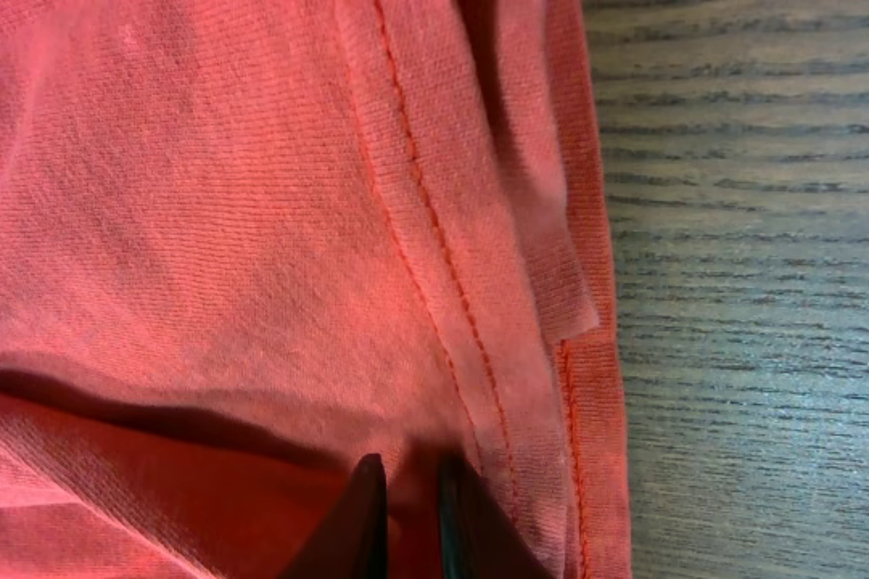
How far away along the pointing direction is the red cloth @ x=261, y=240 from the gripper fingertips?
9 mm
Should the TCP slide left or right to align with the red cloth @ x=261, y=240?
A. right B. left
B
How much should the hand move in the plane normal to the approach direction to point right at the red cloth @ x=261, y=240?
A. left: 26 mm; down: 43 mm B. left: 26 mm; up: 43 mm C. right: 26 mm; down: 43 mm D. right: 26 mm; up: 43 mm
B
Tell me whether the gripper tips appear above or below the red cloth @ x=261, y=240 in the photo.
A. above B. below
B
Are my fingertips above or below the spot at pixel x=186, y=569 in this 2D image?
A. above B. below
A
